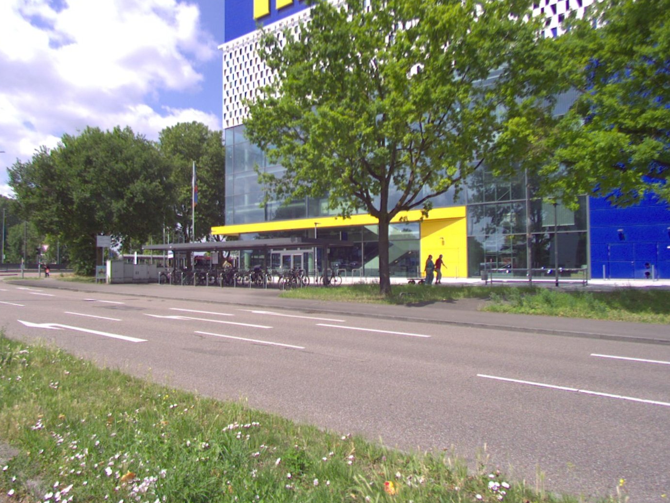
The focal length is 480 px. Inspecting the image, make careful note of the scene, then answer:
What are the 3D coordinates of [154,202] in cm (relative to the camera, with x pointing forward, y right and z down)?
(3356, -1310, -344)

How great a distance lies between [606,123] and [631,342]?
743 cm

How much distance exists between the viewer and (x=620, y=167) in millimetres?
16813

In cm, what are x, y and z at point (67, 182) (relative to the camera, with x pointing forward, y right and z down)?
(3258, -1919, -479)

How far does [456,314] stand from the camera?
16.3 meters

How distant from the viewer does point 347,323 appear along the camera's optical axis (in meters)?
13.9

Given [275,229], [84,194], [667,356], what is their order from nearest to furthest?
[667,356] → [84,194] → [275,229]

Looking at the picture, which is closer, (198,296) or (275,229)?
(198,296)

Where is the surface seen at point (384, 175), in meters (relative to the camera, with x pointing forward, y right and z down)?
(21.40, 2.11, -3.21)

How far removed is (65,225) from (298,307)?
24.6 m

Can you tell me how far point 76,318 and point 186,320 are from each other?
2.96 m

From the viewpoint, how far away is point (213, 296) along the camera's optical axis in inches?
907

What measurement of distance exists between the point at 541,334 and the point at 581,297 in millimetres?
6685

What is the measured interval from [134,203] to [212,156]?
3370cm

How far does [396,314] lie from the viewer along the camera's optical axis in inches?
628

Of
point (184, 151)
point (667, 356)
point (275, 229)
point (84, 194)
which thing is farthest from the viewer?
point (184, 151)

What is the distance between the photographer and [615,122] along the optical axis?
15.6 m

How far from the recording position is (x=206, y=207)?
62.4 m

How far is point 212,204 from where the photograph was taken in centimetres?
6258

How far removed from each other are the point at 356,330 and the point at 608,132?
966 cm

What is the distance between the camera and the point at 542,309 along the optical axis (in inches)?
660

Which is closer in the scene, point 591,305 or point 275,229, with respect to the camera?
point 591,305

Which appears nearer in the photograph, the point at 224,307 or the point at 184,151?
the point at 224,307
